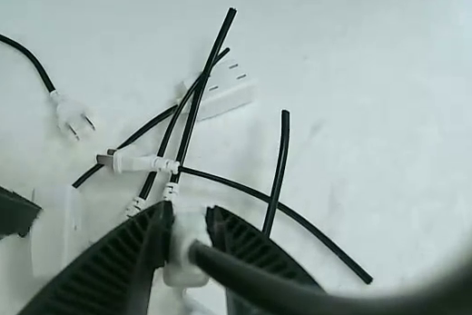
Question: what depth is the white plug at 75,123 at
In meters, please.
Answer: 0.284 meters

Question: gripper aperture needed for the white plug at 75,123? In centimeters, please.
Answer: 1.9 centimeters

